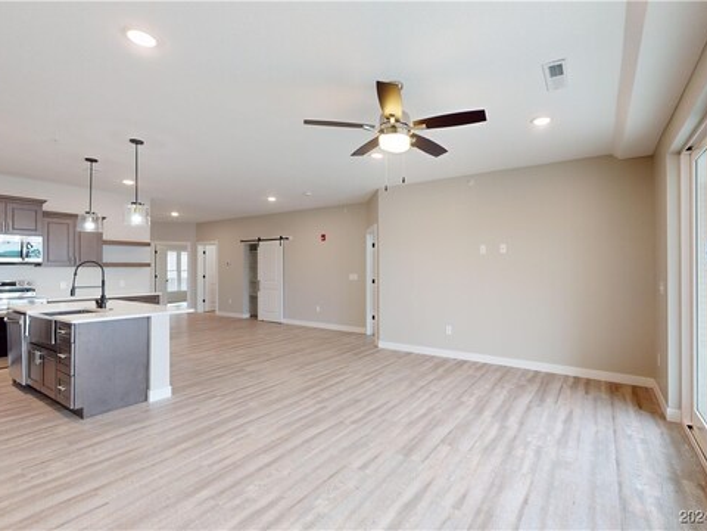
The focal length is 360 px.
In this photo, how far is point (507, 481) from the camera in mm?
2196

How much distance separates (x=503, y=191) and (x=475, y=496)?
3794 millimetres

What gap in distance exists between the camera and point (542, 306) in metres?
4.43

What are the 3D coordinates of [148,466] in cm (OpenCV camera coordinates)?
(-134, 133, 254)

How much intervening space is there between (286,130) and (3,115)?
94.0 inches

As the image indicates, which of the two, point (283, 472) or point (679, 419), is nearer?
point (283, 472)

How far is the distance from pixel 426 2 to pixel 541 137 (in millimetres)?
2325

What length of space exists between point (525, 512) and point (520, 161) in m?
3.76

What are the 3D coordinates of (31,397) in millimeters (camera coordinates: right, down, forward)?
(-3236, 1339, 3990)

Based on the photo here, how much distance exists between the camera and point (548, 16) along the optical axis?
1821 millimetres

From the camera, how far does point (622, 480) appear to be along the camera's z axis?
214cm

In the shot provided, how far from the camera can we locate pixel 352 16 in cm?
192

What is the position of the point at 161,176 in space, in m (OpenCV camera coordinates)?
(-2.71, -1.28, 5.45)

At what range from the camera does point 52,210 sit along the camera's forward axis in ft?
19.5

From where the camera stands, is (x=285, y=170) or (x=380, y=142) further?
(x=285, y=170)

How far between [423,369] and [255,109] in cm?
354

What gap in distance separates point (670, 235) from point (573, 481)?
2246 mm

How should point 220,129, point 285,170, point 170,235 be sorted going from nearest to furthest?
point 220,129, point 285,170, point 170,235

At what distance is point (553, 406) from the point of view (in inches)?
131

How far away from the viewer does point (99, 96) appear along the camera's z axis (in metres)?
3.00

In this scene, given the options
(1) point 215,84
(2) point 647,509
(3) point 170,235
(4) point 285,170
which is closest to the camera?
(2) point 647,509

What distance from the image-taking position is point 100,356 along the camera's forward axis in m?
3.50
